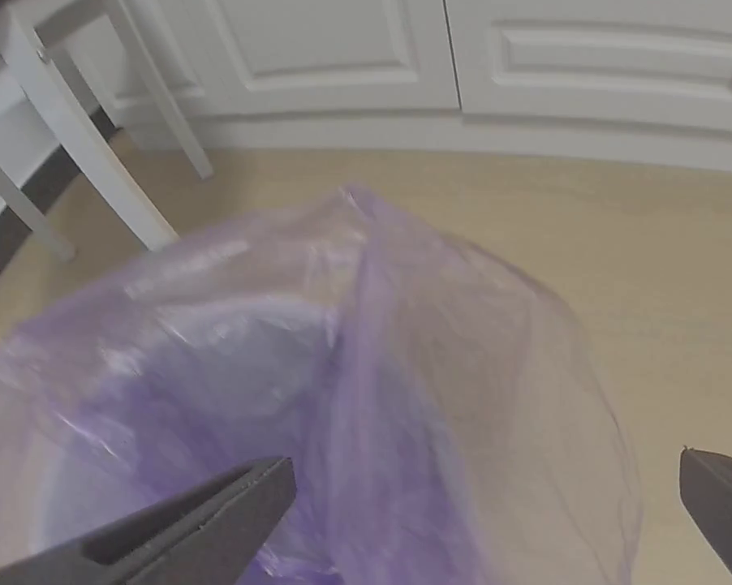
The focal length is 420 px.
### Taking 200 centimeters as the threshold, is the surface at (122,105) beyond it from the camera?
nope

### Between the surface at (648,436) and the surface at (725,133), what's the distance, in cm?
I'd say 40 centimeters.

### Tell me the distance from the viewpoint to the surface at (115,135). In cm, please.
109 centimeters from the camera.

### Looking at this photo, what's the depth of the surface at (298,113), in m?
Roughly 0.67 meters from the viewpoint.

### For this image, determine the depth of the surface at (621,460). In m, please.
The depth is 0.31 meters.

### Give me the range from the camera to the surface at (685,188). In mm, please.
Roughly 444 millimeters.

